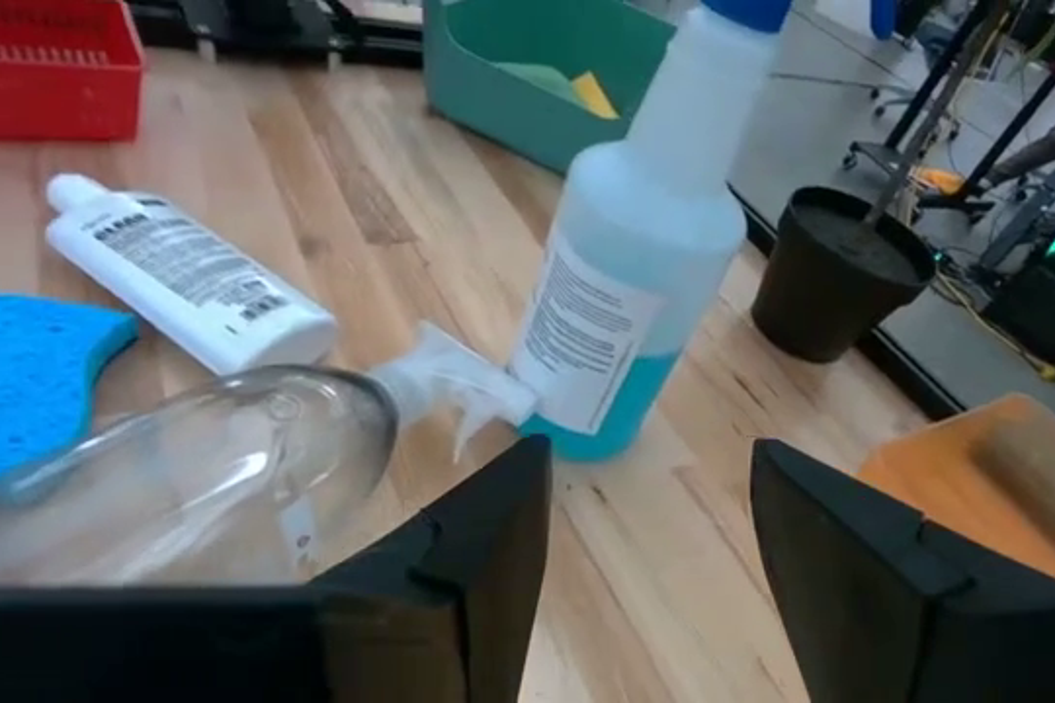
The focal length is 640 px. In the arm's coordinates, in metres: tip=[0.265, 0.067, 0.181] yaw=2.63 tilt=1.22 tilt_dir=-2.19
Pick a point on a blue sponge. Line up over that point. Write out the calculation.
Blue sponge: at (42, 342)
Where the gripper would land: below the picture
Gap right in the picture: about -0.229 m
Gap up in the picture: about 0.153 m
Picture right, in the arm's axes = (cos(yaw), sin(yaw)) = (cos(2.63), sin(2.63)) = (-0.872, 0.490)
Picture up, in the arm's axes = (-sin(yaw), cos(yaw)) = (-0.490, -0.872)
Move = gap right * picture right + gap up * picture up = -0.229 * (-0.872, 0.490) + 0.153 * (-0.490, -0.872) = (0.125, -0.246) m
Target = tip + move = (0.265, 0.067) + (0.125, -0.246) = (0.390, -0.179) m
Length of the move = sqrt(0.125^2 + (-0.246)^2) = 0.276 m
Lined up before the move (within 0.02 m)? 0.276 >= 0.02, so no
